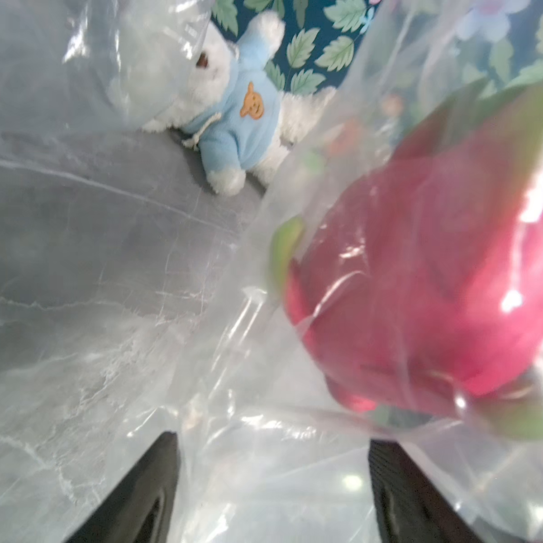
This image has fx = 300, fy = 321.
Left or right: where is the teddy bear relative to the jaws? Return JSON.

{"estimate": "left"}

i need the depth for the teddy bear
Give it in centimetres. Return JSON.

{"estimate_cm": 36.4}

